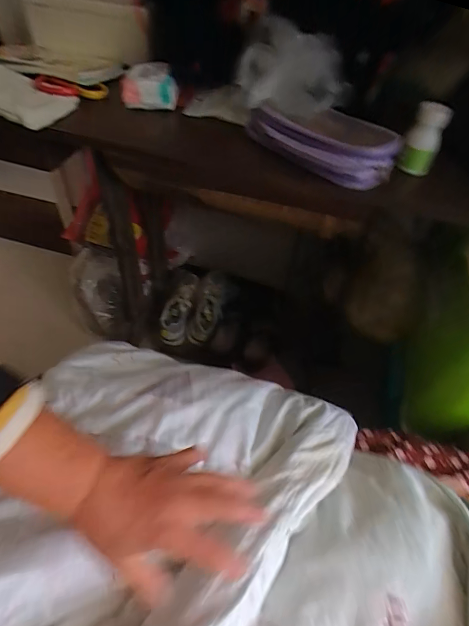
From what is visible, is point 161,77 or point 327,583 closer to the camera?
point 327,583

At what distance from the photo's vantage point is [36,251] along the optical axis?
1441 mm

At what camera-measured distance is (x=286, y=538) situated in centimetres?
43.0

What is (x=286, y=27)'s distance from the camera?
558mm

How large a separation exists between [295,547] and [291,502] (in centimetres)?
5.2

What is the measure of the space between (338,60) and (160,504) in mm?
590

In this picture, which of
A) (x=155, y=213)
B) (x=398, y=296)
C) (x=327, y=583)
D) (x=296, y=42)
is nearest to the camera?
(x=327, y=583)

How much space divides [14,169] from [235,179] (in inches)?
55.46

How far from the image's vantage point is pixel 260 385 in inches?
23.97

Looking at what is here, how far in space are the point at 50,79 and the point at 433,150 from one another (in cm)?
59.3

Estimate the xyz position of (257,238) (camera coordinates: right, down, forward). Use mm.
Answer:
(70, -228, 1157)

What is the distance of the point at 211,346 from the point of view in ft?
3.892

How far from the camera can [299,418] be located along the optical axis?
0.566 m

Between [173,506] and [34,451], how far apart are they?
11.4 centimetres

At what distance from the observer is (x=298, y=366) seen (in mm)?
1144

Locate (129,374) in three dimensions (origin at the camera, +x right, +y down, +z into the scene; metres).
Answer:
(-0.160, 0.094, 0.573)

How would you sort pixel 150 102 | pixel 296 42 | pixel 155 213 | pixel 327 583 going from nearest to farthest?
pixel 327 583
pixel 296 42
pixel 150 102
pixel 155 213

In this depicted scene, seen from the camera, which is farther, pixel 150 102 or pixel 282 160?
pixel 150 102

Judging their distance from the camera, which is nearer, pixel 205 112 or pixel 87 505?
pixel 87 505

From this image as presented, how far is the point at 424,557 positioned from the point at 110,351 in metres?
0.516

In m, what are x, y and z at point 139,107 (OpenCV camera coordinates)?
(-0.156, -0.337, 0.617)

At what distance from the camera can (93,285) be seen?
1.063 m

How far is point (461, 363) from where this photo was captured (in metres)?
0.610
